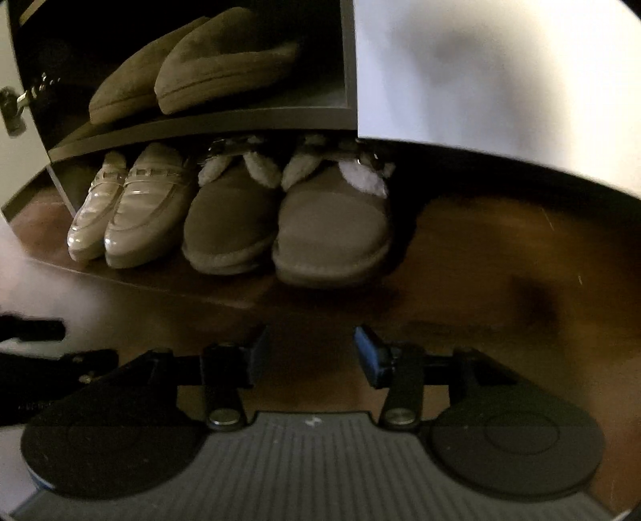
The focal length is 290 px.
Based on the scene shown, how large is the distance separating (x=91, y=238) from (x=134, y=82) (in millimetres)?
176

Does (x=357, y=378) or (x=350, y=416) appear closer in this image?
(x=350, y=416)

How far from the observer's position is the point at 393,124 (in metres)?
0.208

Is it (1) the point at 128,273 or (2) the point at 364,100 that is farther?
(1) the point at 128,273

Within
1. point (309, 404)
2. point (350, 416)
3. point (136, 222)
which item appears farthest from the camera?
point (136, 222)

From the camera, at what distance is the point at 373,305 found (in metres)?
0.230

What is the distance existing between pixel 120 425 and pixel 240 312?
0.623 ft

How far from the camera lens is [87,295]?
261mm

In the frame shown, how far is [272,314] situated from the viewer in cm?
23.1

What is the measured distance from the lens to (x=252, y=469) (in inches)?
1.62

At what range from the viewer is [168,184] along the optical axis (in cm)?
26.4

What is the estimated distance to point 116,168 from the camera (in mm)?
284

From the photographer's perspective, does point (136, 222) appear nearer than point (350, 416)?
No

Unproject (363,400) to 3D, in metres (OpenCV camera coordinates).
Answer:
(0.033, 0.093, 0.177)

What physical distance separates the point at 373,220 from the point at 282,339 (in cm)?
10.9

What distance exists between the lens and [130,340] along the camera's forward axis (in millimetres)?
220

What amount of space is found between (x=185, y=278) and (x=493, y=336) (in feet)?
0.896

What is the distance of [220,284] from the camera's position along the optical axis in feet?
0.840

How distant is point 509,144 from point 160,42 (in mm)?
323

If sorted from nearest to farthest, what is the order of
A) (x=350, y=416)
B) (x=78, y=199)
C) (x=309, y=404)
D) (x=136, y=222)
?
(x=350, y=416) < (x=309, y=404) < (x=136, y=222) < (x=78, y=199)

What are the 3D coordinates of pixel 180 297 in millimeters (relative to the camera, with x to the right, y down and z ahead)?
(-120, 36, 250)

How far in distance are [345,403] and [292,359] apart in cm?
5.0

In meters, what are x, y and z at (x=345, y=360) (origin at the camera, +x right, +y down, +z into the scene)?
(0.023, 0.072, 0.199)
